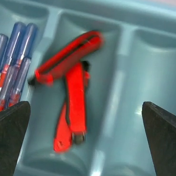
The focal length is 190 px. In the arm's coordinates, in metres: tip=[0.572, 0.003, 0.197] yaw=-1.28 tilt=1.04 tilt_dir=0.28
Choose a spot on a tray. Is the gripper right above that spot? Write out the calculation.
Tray: pixel (86, 154)
Going straight down, the gripper lands at: (88, 109)
Offset right in the picture ≈ -0.002 m
Offset up in the picture ≈ -0.070 m
Picture right, in the arm's axes = (cos(yaw), sin(yaw)) = (cos(-1.28), sin(-1.28)) = (0.287, -0.958)
Picture up, in the arm's axes = (-sin(yaw), cos(yaw)) = (0.958, 0.287)
Move = offset right × picture right + offset up × picture up = -0.002 × (0.287, -0.958) + (-0.070) × (0.958, 0.287) = (-0.068, -0.018) m
New position = tip + move = (0.572, 0.003) + (-0.068, -0.018) = (0.504, -0.015) m
Length of the move = √((-0.068)² + (-0.018)²) = 0.070 m
Lined up (within 0.02 m)? 0.070 ≥ 0.02, so no
